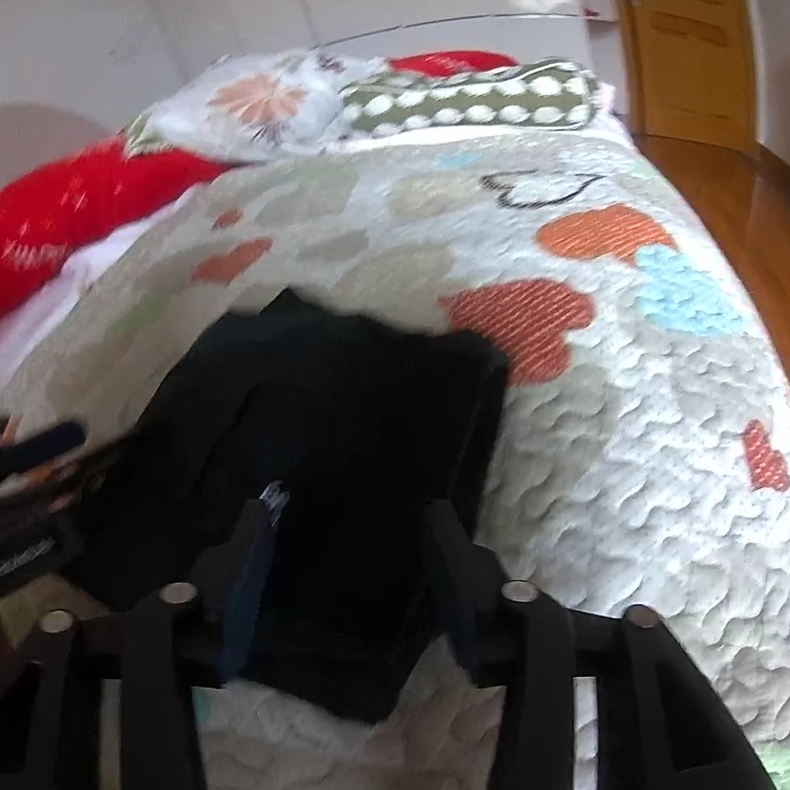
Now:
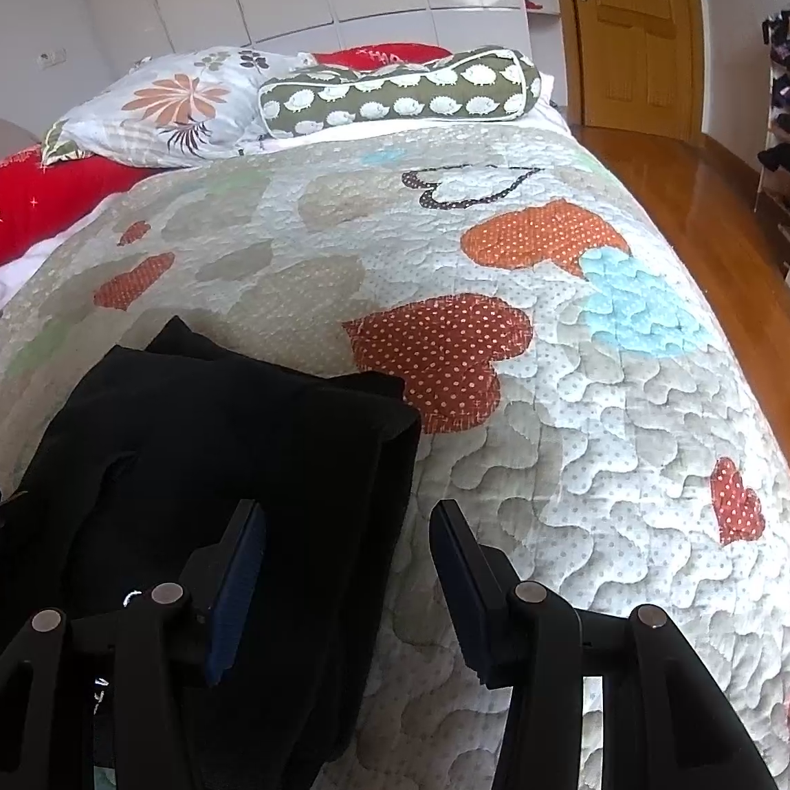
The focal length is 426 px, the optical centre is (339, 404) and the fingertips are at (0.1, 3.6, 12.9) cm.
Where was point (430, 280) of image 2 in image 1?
[511, 266]
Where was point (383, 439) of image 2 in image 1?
[485, 375]
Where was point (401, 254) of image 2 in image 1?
[486, 244]
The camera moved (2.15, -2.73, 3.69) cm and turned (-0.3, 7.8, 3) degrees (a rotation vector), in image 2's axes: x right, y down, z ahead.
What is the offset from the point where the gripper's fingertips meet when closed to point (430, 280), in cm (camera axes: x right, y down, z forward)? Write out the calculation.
Match in image 1: (511, 266)
Lens distortion: too large to triangulate
Estimated depth ≈ 23.4 cm
Right of the camera ≈ 5.2 cm
Down from the camera ≈ -7.1 cm
Offset = (right, down, depth) − fingertips = (5.2, -7.1, 23.4) − (0.1, 3.6, 12.9) = (5.1, -10.7, 10.5) cm
Between the fingers? no
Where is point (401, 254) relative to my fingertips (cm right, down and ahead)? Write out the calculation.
Match in image 1: (486, 244)
Lens distortion: too large to triangulate
Estimated depth ≈ 25.5 cm
Right of the camera ≈ 3.9 cm
Down from the camera ≈ -9.4 cm
Offset = (right, down, depth) − fingertips = (3.9, -9.4, 25.5) − (0.1, 3.6, 12.9) = (3.8, -13.0, 12.6) cm
Between the fingers? no
